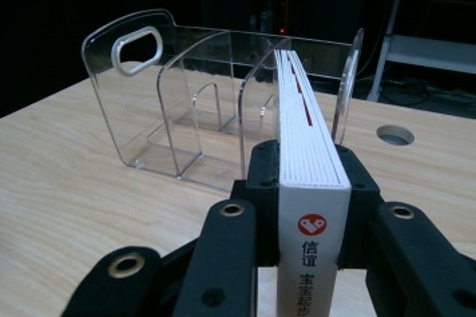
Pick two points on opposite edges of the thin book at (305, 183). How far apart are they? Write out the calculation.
Real span ≈ 1.8 cm
Endpoints: (279, 183), (350, 183)
Span in the image = 350 − 279 = 71 px
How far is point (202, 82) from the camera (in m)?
0.323
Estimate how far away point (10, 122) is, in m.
0.423
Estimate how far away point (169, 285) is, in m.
0.064
